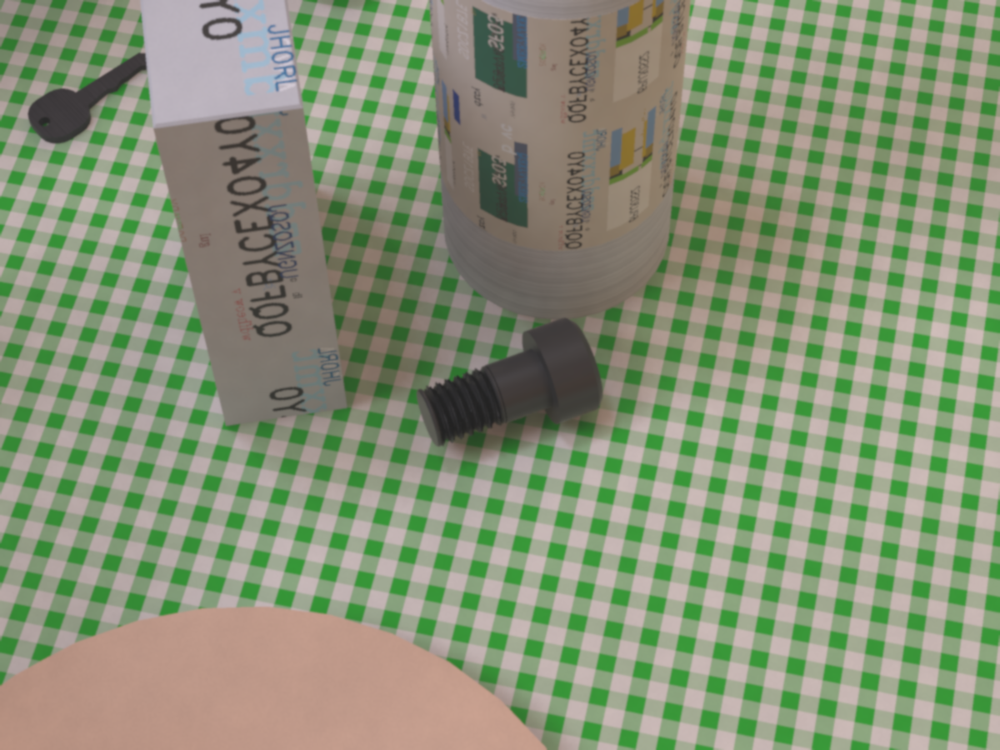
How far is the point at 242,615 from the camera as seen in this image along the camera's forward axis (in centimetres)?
64.7

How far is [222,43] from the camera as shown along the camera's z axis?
57.7 centimetres

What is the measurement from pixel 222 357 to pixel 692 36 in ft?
0.733

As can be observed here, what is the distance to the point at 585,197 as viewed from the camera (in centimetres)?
65.9

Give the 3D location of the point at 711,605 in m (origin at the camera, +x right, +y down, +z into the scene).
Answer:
(0.064, 0.070, 0.662)

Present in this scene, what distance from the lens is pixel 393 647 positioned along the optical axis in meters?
0.641

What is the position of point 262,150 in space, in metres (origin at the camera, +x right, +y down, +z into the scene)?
(-0.063, -0.060, 0.579)

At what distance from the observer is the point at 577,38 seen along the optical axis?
1.952ft

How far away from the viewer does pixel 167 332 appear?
2.348 feet

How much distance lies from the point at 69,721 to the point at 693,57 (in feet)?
1.048

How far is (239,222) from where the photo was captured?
0.605 m

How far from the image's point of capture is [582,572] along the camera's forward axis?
26.33 inches

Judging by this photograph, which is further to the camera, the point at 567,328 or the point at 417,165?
the point at 417,165

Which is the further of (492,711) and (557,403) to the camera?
(557,403)

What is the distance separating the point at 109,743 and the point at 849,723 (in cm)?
21.6

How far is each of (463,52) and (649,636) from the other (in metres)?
0.183
